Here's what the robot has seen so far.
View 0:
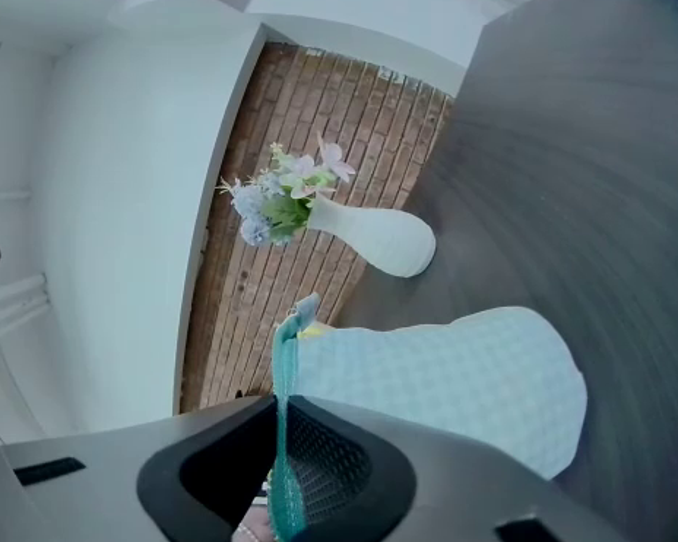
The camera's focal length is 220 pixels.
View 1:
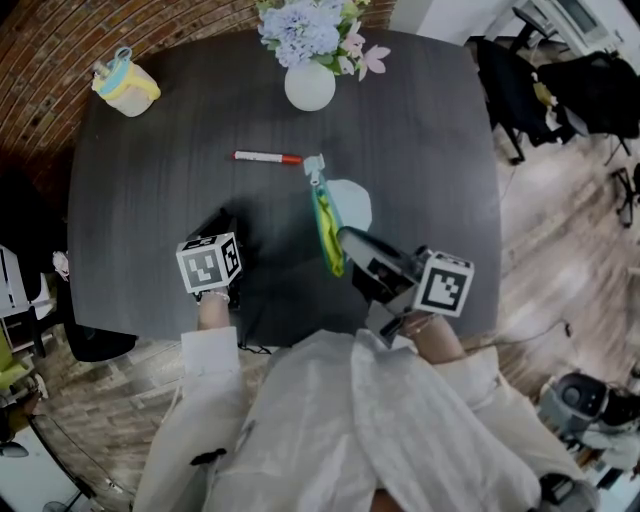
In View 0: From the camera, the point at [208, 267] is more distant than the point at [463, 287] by 26.7 inches.
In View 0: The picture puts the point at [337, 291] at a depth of 38.6 inches.
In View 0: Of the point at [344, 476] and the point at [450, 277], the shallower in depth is the point at [344, 476].
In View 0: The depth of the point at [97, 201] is 27.1 inches.
